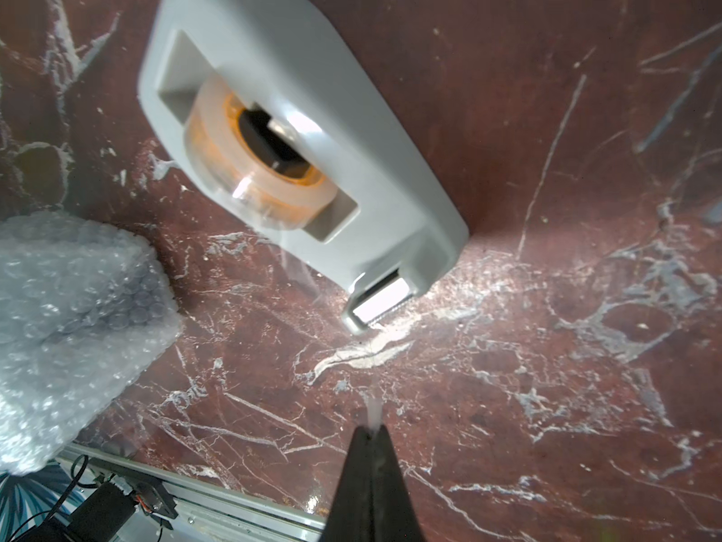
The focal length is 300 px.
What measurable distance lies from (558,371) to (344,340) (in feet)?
0.359

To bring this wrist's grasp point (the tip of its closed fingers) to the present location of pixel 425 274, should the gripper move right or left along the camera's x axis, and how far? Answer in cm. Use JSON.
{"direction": "right", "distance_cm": 1.9}

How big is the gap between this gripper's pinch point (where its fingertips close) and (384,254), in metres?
0.058

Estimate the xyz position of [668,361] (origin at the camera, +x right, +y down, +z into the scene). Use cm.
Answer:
(12.2, 3.3, 11.7)

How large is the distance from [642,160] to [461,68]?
6.5 centimetres

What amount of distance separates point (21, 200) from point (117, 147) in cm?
15.4

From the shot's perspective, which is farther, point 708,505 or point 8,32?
point 8,32

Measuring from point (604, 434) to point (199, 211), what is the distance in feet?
0.787

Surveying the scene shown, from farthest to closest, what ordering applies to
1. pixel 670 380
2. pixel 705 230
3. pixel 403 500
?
pixel 670 380
pixel 705 230
pixel 403 500

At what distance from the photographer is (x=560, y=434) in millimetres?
151

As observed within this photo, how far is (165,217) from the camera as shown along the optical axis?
0.646 ft

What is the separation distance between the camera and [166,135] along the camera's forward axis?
105mm

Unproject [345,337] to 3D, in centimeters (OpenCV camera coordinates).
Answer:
(-0.9, 3.6, 18.1)

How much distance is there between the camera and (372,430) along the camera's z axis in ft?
0.296

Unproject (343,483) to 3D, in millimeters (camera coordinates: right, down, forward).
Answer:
(-4, 46, 72)

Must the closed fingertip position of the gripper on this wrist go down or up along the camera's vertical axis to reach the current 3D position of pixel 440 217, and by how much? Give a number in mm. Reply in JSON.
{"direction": "up", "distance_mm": 68}

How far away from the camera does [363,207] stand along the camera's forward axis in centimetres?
10.3

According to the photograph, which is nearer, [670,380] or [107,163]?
[670,380]

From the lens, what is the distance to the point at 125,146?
184mm

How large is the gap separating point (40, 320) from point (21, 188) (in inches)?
6.42

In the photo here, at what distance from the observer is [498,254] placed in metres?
0.125

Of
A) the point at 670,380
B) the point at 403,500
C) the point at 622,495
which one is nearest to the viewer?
the point at 403,500

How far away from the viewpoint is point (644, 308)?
11.2 centimetres

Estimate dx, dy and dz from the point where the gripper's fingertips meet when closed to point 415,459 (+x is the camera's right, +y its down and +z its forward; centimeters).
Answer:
(3.3, 6.7, 10.6)

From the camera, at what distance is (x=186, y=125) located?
9.5 centimetres

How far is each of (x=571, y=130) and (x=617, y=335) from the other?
0.079 meters

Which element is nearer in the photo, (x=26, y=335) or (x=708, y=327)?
(x=708, y=327)
